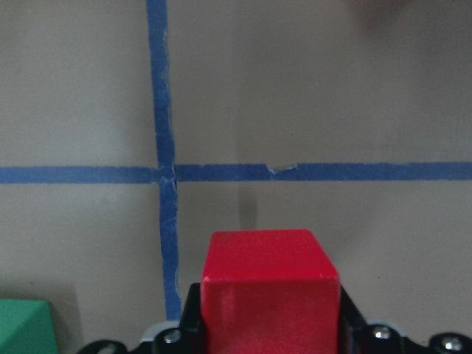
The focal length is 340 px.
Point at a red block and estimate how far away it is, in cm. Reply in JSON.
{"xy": [271, 287], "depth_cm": 11.9}
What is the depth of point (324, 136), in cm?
17.0
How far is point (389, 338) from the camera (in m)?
0.106
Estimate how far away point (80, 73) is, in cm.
16.8
